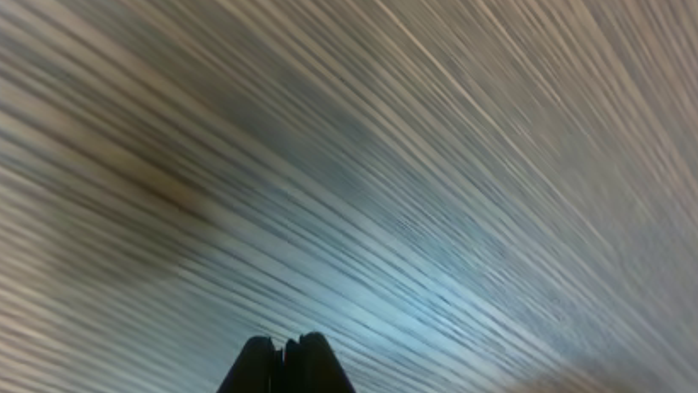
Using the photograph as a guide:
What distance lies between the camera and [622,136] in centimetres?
15.5

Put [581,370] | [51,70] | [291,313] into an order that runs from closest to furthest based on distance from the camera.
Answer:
[51,70]
[291,313]
[581,370]

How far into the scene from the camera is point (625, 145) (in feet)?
0.515

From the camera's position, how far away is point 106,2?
0.082 meters

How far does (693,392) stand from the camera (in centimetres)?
23.8

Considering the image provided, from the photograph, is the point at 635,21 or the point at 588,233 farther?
the point at 588,233

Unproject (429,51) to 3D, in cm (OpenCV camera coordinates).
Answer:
(1.6, -3.0, 11.5)

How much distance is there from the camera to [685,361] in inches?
8.79

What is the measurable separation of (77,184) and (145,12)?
3.1 centimetres

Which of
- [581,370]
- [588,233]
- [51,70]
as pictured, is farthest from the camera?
[581,370]

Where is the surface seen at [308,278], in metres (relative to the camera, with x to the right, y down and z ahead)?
(-0.009, 0.018, 0.121)

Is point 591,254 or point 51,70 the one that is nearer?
point 51,70

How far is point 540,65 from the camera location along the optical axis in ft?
0.429

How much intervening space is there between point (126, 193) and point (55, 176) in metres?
0.012

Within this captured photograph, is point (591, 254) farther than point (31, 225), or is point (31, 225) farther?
point (591, 254)

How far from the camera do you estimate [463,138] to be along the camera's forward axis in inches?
5.05

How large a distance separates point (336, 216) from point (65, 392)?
0.064 metres

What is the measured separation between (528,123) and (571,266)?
0.052m

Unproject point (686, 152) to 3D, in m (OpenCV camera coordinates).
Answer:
(0.099, -0.013, 0.172)

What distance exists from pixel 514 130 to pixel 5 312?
0.114m

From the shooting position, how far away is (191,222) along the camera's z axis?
103 mm

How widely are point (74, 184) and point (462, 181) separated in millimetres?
85

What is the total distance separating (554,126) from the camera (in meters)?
0.141
